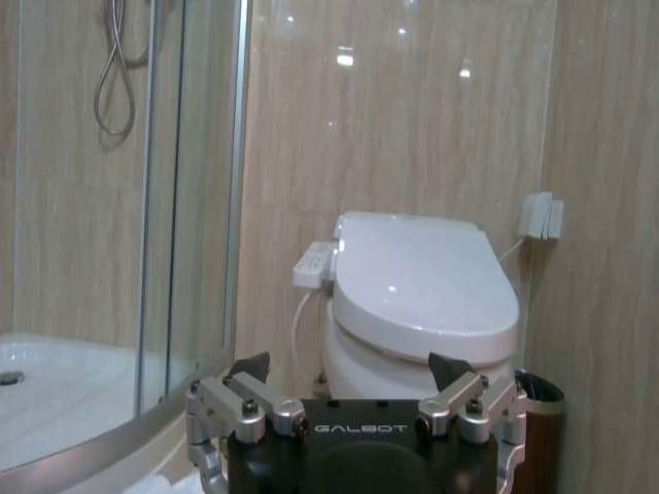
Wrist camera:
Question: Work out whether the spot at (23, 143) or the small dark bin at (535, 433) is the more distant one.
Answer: The spot at (23, 143).

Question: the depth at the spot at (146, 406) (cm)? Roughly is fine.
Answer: 82 cm.

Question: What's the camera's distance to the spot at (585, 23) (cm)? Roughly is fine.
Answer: 92 cm.

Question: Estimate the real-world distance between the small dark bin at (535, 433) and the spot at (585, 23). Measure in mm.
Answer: 851 mm.

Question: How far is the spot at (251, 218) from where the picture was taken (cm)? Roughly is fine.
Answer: 116 cm.

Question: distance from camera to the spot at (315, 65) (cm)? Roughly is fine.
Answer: 115 cm.

